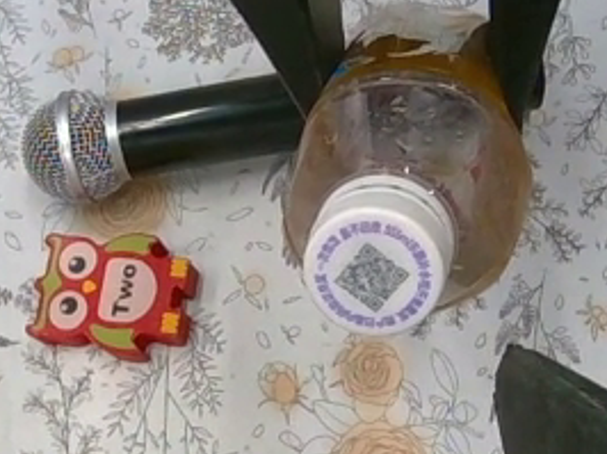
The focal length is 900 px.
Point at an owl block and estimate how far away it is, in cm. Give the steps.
Position in the image: (117, 295)
Endpoints: (40, 278), (183, 307)
Span in pixels = sqrt((183 - 40)**2 + (307 - 278)**2) = 146 px
Actual span ~ 6.6 cm
Depth = focal length * actual span / span in pixels = 900 * 6.6 / 146 = 40.7 cm
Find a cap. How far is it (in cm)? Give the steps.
Position in the image: (382, 240)
Endpoints: (311, 232), (445, 276)
Span in pixels = sqrt((445 - 311)**2 + (276 - 232)**2) = 141 px
Actual span ~ 2.8 cm
Depth = focal length * actual span / span in pixels = 900 * 2.8 / 141 = 17.9 cm
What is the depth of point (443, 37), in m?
0.247
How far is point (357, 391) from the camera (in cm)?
38.1
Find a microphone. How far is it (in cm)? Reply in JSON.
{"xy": [87, 147], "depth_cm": 38.7}
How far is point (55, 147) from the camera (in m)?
0.387
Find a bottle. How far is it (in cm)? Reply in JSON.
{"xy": [411, 176], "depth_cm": 19.4}
